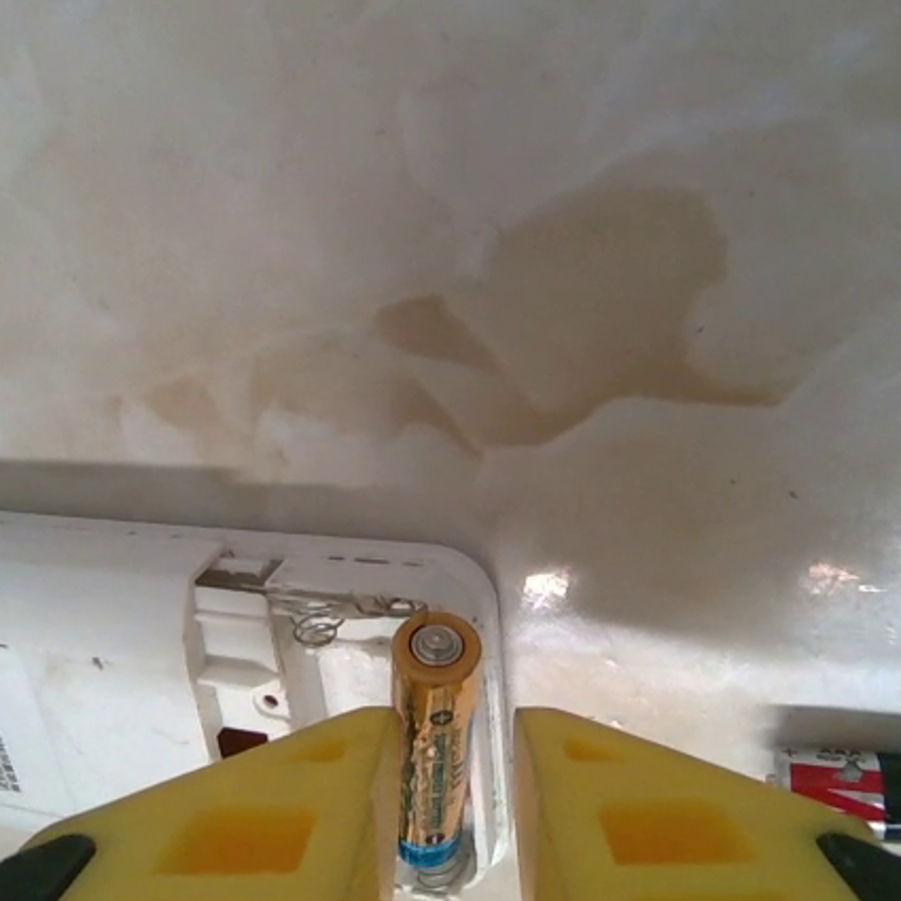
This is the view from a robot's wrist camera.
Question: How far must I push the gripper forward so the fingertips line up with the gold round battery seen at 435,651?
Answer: Still 0.6cm.

